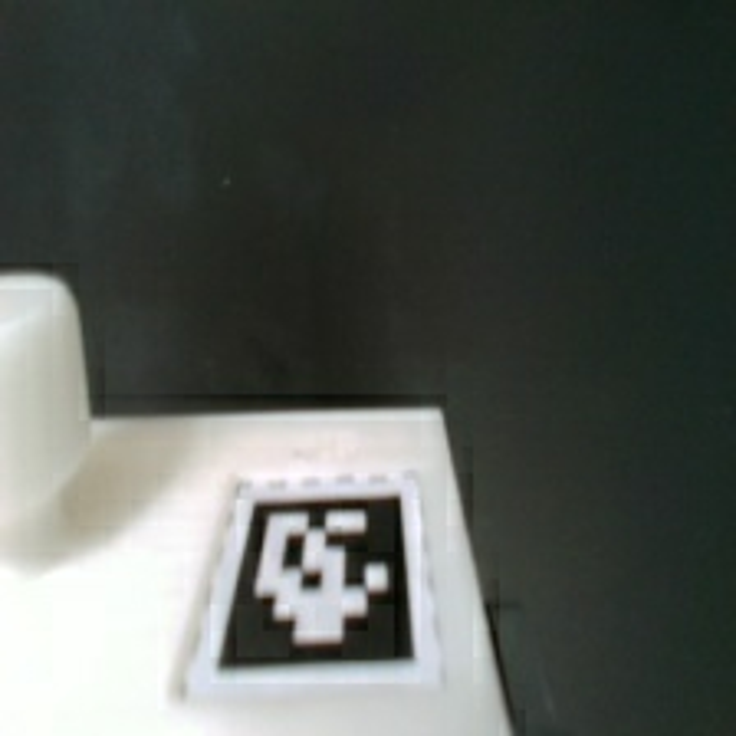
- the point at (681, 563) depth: 0.157 m.
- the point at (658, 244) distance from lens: 0.139 m.
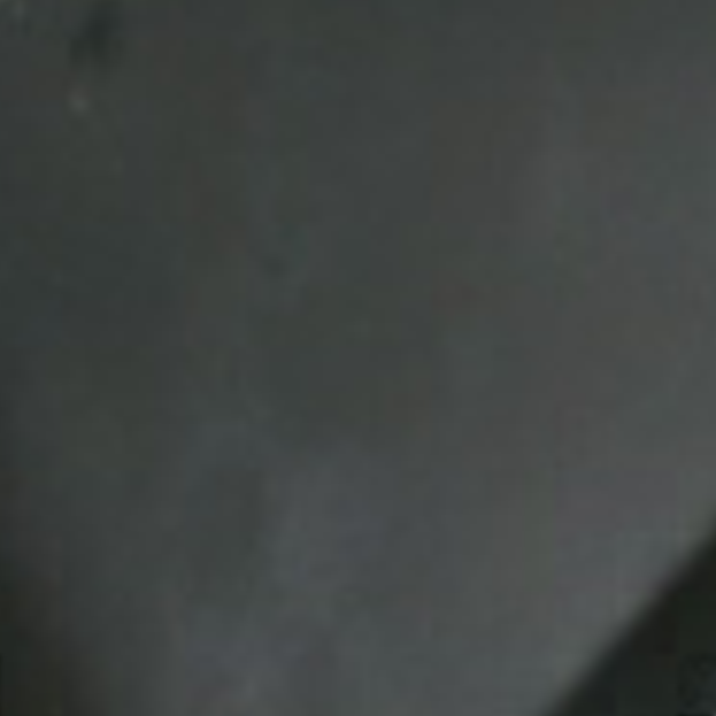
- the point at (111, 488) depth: 0.209 m.
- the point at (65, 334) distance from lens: 0.202 m.
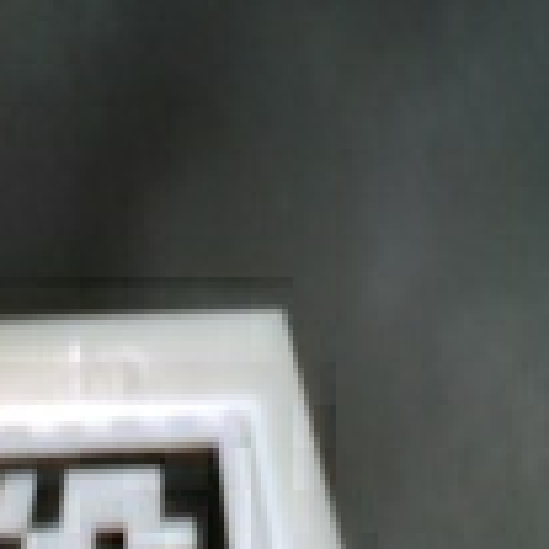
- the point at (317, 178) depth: 0.117 m.
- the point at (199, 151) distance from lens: 0.114 m.
